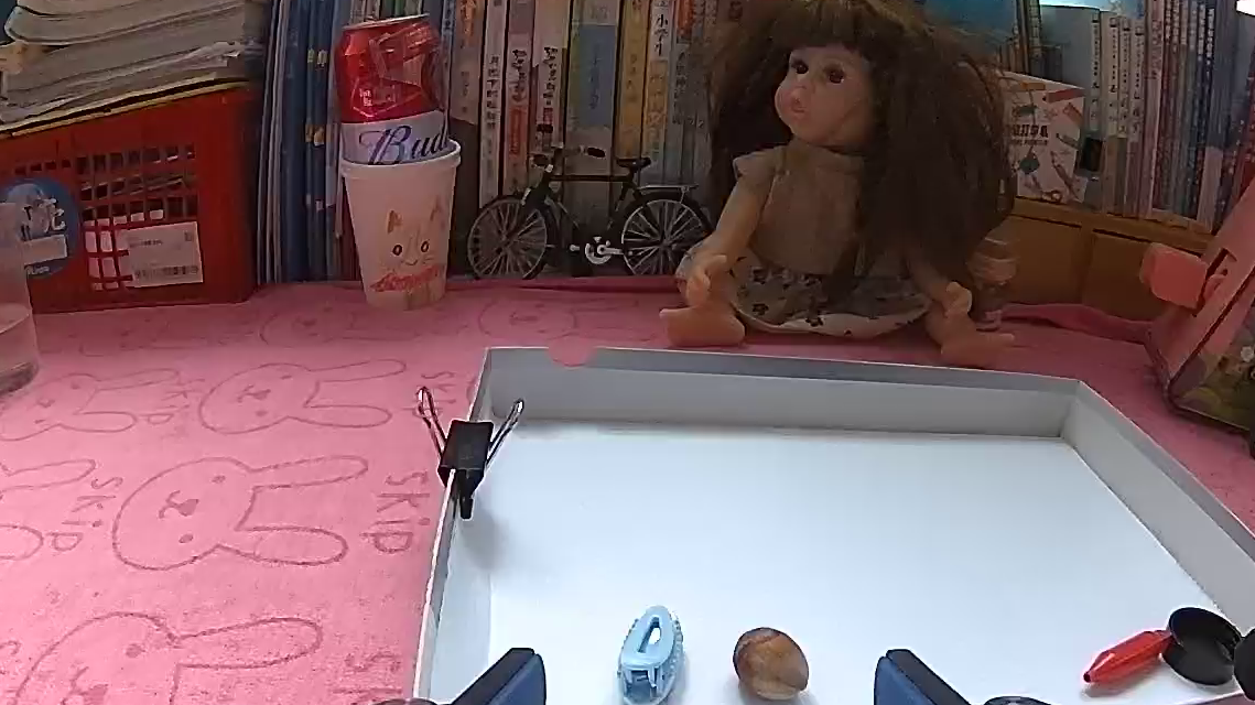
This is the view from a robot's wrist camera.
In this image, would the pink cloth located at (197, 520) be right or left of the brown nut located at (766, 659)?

left

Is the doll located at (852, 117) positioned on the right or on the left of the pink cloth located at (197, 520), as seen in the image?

right

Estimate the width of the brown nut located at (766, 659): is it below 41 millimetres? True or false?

true

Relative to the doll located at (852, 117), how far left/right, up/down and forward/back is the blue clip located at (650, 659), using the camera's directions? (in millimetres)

left: 97 millimetres, down: 257 millimetres, back: 226 millimetres

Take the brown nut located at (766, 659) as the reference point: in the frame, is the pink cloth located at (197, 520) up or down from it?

up

